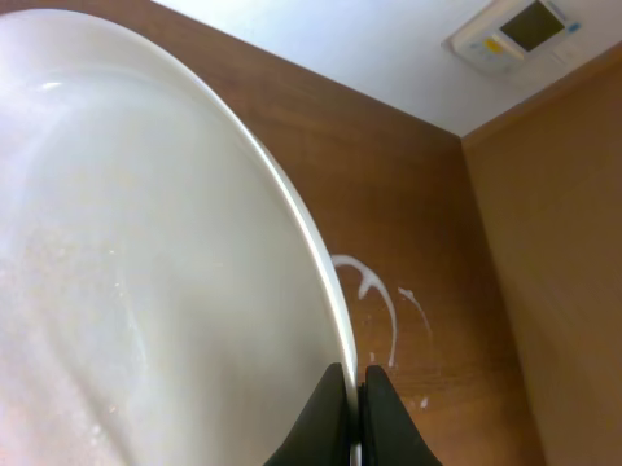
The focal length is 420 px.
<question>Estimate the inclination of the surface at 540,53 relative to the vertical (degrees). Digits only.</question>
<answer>3</answer>
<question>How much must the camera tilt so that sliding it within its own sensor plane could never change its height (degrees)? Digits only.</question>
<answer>43</answer>
